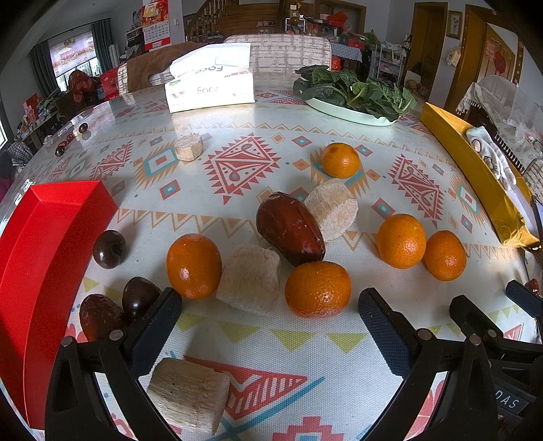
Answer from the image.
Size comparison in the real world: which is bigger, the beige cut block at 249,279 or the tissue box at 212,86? The tissue box.
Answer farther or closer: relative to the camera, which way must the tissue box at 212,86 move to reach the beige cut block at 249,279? Closer.
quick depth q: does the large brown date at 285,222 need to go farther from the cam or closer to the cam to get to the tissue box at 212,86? Farther.
